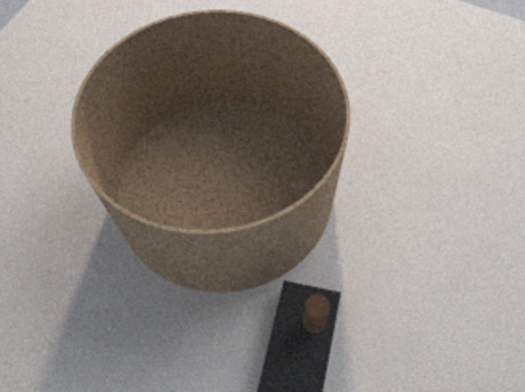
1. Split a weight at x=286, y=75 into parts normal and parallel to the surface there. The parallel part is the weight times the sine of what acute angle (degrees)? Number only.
89
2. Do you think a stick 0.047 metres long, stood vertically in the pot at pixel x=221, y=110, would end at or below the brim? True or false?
True
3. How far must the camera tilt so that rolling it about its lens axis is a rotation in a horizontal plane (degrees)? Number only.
29
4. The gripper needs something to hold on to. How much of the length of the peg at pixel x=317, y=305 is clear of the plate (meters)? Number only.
0.034
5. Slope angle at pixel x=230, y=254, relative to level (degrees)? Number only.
89
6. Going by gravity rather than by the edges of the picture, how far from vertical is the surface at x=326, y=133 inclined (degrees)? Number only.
2
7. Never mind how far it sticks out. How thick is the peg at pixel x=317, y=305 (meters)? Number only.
0.015
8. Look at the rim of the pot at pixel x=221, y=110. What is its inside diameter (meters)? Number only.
0.164
